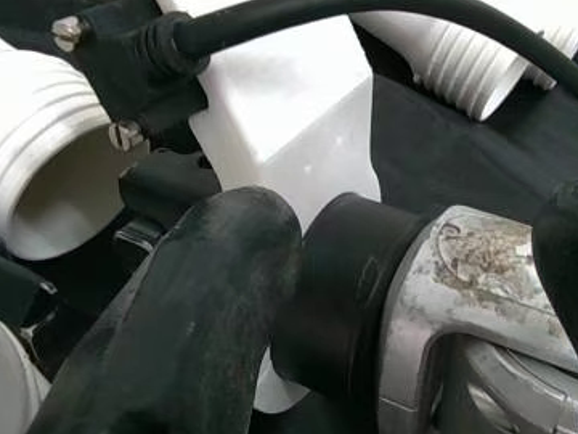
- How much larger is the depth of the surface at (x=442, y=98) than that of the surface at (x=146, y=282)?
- About 7.6 inches.
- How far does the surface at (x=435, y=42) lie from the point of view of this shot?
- About 9.8 inches.
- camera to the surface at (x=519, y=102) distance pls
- About 11.0 inches.
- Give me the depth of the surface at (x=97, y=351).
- About 2.5 inches.
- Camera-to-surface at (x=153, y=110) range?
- About 4.6 inches.
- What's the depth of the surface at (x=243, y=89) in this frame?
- About 4.8 inches.
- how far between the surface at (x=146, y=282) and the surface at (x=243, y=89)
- About 2.3 inches.
